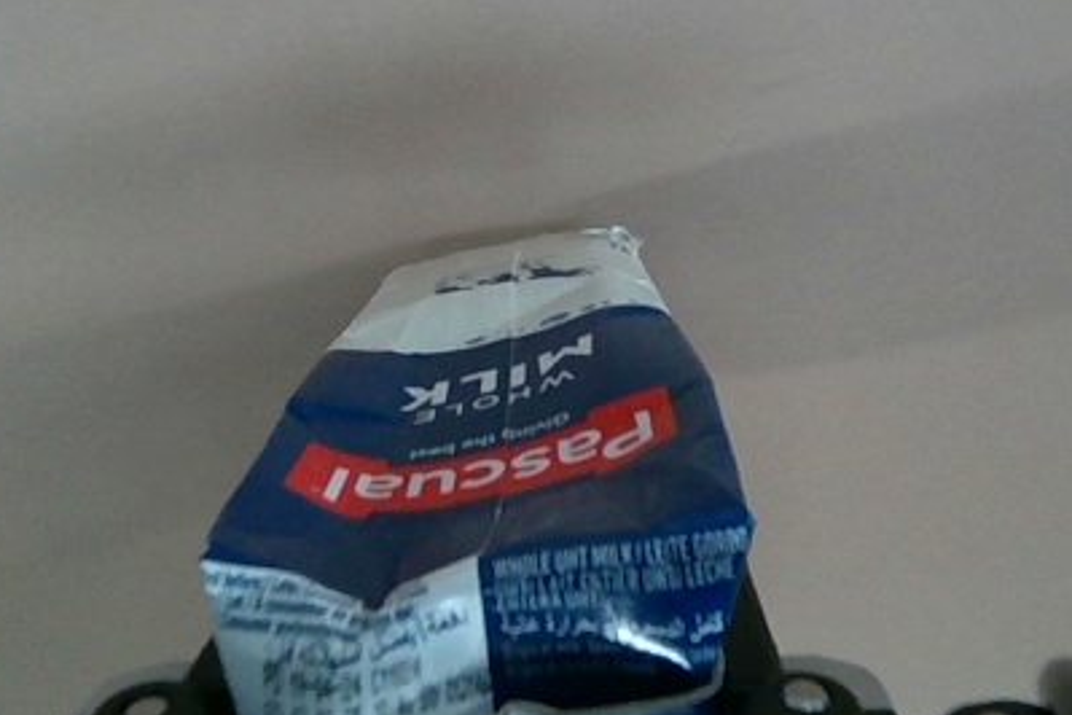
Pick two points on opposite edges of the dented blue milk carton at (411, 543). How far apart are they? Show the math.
Actual size ≈ 6.5 cm
Opposite edges: (210, 545), (747, 540)
Size in pixels = √((747 − 210)² + (545 − 540)²) = 537 px
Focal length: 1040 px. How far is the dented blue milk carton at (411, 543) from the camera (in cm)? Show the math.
Distance from the camera = focal length × actual size / size in pixels = 1040 × 6.5 / 537 = 12.6 cm
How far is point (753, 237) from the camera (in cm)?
36.2
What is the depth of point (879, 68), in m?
0.35
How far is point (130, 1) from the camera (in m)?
0.34
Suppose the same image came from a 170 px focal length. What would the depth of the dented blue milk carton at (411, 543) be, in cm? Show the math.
Distance from the camera = focal length × actual size / size in pixels = 170 × 6.5 / 537 = 2.1 cm
